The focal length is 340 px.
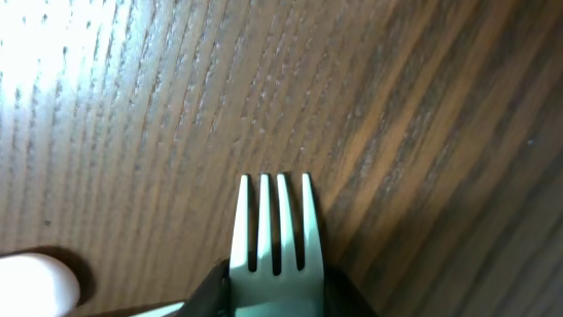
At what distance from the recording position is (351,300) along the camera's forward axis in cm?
7.1

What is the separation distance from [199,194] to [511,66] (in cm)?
8.3

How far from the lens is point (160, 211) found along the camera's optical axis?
0.294ft

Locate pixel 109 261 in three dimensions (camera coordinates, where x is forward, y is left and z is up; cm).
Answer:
(9.4, 5.0, -3.0)

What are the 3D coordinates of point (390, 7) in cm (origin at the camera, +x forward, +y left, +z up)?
(7.6, -2.4, 3.4)

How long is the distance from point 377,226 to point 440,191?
19 millimetres

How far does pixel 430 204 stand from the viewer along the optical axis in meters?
0.092

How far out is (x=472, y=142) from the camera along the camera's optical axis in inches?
3.43

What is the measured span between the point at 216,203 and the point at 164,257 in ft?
0.078

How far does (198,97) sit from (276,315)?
0.058 meters

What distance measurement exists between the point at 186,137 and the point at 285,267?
42 millimetres

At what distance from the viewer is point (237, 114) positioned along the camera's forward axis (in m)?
0.082

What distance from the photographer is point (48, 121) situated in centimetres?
8.0

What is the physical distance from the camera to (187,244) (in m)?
0.093

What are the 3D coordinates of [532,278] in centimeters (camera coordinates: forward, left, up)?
(10.3, -7.6, -3.6)

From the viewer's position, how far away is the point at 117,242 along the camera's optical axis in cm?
9.2

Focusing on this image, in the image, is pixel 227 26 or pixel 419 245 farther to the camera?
pixel 419 245

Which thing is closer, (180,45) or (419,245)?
(180,45)

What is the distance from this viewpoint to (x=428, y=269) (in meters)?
0.099

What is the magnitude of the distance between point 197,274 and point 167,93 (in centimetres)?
5.3
